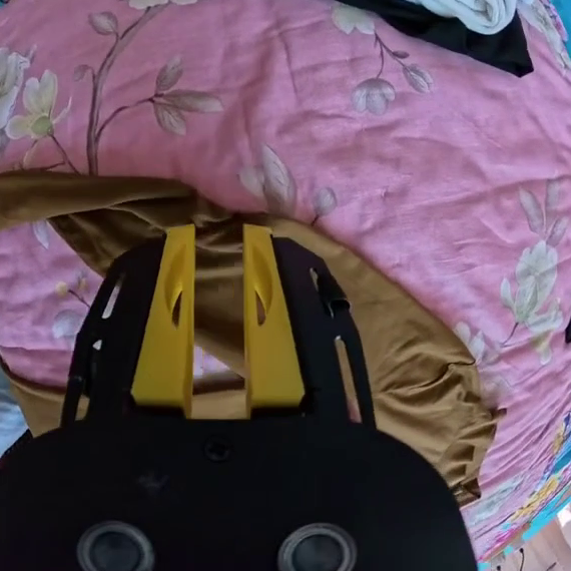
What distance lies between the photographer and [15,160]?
15.6cm

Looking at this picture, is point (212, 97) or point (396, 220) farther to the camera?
point (396, 220)

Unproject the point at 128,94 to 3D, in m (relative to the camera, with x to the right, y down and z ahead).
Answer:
(-0.115, -0.142, 0.155)

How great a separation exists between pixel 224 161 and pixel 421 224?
15.8 centimetres

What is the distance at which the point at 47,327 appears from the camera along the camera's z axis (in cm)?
20.6

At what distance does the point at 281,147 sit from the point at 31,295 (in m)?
0.264

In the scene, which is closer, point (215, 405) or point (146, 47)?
point (146, 47)

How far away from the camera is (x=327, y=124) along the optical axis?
0.597 feet

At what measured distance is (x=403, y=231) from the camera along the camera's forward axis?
0.209 meters

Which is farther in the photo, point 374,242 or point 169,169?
point 374,242

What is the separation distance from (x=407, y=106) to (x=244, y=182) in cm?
14.2

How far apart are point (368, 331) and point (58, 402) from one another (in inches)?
12.40

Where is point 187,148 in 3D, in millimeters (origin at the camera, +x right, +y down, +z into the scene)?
(-68, -97, 175)

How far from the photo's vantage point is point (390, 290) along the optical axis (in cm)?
22.0

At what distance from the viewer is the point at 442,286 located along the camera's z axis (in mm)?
227

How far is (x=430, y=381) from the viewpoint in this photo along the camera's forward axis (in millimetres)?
251

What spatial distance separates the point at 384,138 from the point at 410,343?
0.166m

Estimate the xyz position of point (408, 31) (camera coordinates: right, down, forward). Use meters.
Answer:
(0.116, -0.194, 0.161)

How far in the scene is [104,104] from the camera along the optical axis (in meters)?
0.154

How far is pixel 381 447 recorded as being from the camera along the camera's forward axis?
55mm

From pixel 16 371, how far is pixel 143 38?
37.6cm
